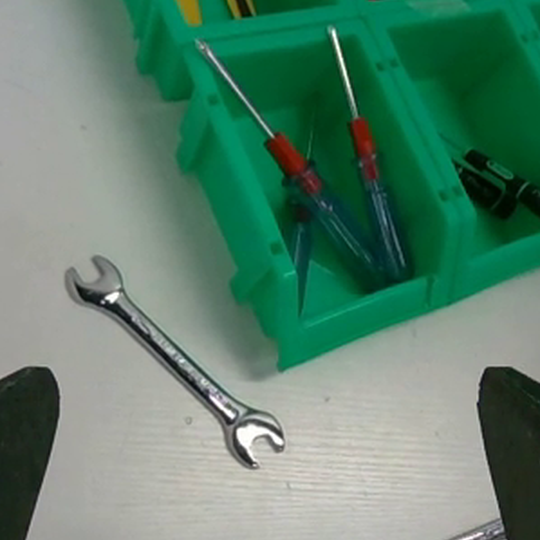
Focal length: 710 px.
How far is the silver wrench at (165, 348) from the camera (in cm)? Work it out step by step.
Physical size ≈ 12.9 cm
Opposite edges: (96, 280), (257, 439)
Size in pixels = √((257 − 96)² + (439 − 280)²) = 226 px
Distance = focal length × physical size / size in pixels = 710 × 12.9 / 226 = 40.5 cm
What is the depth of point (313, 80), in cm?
44.8
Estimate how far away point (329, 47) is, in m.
0.418
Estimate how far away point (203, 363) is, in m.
0.410
